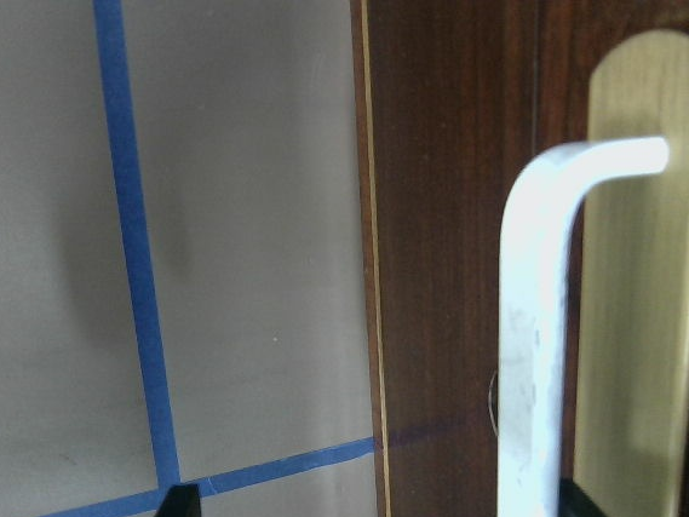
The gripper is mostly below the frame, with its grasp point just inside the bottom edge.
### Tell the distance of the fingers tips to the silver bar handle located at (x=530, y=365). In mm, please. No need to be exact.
Roughly 69 mm

